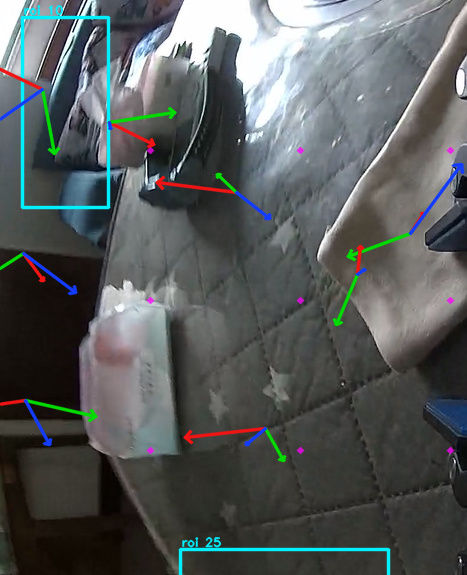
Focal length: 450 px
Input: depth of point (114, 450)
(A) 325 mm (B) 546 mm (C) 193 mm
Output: A
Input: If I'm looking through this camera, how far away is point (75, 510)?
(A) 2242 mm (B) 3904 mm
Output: A
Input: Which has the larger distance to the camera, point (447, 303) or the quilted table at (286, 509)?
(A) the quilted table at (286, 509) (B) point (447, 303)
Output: A
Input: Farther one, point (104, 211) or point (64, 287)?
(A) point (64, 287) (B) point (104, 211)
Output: A
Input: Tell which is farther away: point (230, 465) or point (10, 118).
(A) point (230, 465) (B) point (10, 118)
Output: B
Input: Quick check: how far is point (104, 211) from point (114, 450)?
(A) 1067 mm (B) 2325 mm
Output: A
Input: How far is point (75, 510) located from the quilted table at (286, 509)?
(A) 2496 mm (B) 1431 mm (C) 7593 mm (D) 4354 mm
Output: A
